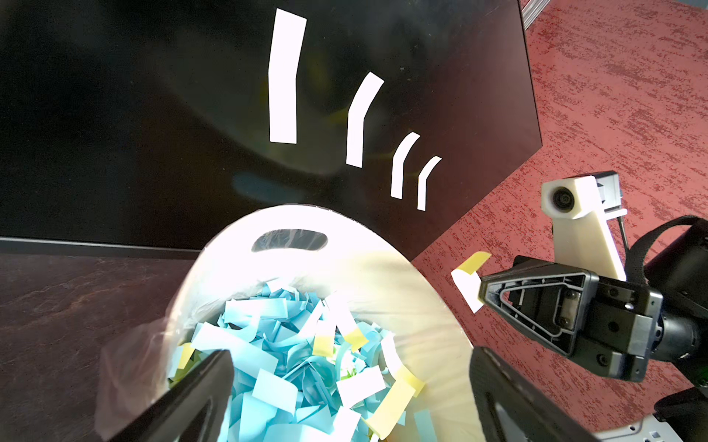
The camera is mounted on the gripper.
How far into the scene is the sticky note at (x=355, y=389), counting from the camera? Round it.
~0.22 meters.
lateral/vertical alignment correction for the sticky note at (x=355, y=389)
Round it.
Right 0.00 meters / down 0.14 meters.
